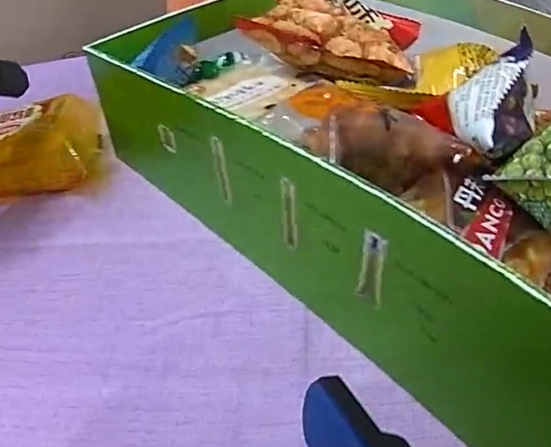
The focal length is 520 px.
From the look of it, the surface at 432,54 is 22 centimeters from the camera.
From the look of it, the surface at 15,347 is 18 centimeters from the camera.
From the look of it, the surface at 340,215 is 15 centimeters from the camera.
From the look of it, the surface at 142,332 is 19 centimeters from the camera.
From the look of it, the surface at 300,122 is 17 centimeters from the camera.
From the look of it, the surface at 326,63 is 23 centimeters from the camera.
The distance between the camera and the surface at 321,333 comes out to 18 centimeters.
